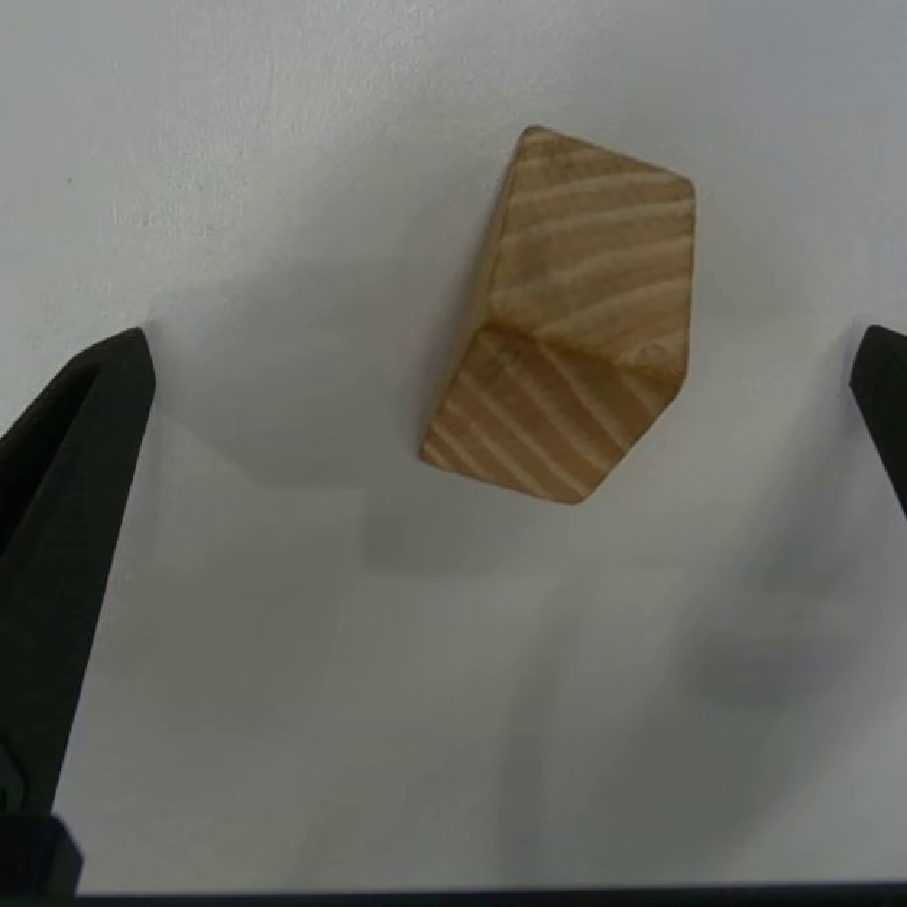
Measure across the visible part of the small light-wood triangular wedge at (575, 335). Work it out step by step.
Actual size ≈ 4.8 cm
Edge pixels: (525, 493), (633, 159)
Size in the image = √((633 - 525)² + (493 - 159)²) = 351 px
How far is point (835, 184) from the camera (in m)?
0.13
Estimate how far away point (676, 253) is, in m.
0.12
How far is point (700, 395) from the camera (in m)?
0.13
